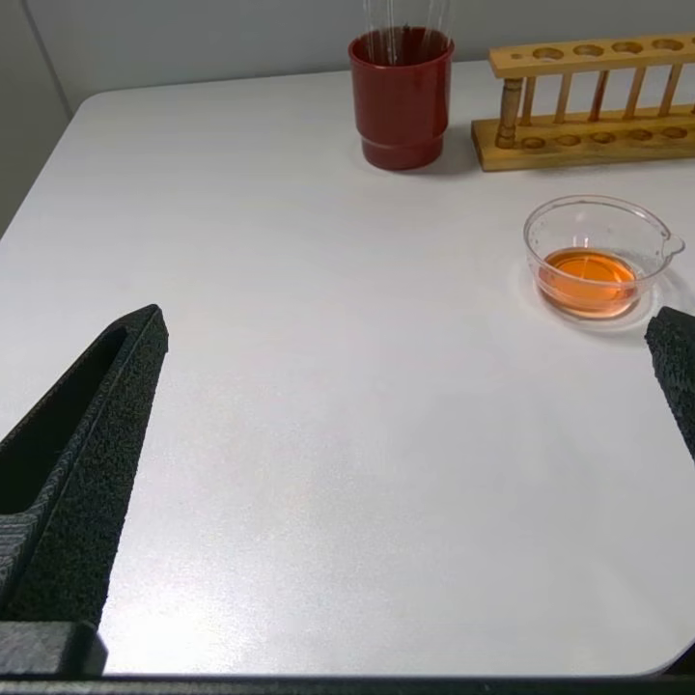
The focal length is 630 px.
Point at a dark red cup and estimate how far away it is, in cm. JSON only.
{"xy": [401, 96], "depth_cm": 47.0}
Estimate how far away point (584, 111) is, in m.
0.548
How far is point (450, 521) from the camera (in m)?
0.299
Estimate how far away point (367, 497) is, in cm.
31.2
